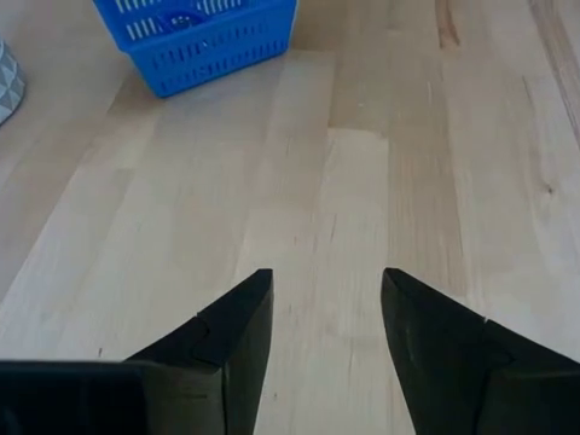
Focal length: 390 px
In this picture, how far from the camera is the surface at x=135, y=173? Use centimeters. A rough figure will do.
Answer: 30 cm.
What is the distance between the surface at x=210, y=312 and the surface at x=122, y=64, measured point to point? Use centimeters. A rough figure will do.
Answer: 37 cm.
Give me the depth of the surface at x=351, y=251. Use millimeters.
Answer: 250 mm.
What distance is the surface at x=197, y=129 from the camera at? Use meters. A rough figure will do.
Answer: 0.32 m.
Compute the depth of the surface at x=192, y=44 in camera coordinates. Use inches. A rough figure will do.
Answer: 13 in.
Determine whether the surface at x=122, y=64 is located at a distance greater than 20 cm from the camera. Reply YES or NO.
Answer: YES.
